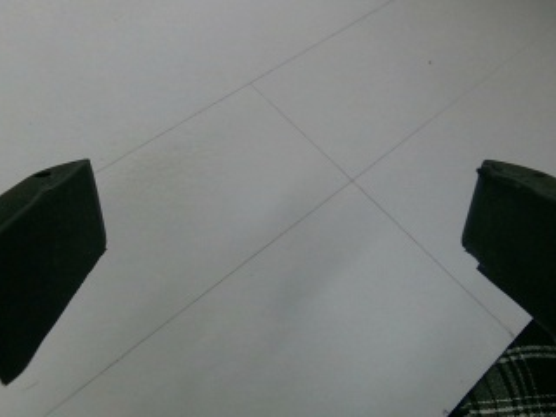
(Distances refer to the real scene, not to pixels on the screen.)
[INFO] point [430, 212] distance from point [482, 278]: 4.1 cm
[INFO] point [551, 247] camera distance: 6.6 cm
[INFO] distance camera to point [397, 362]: 17.4 cm
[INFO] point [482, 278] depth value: 19.4 cm
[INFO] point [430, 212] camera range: 21.0 cm
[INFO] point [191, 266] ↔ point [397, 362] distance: 10.6 cm
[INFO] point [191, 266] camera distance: 18.6 cm
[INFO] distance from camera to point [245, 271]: 18.7 cm
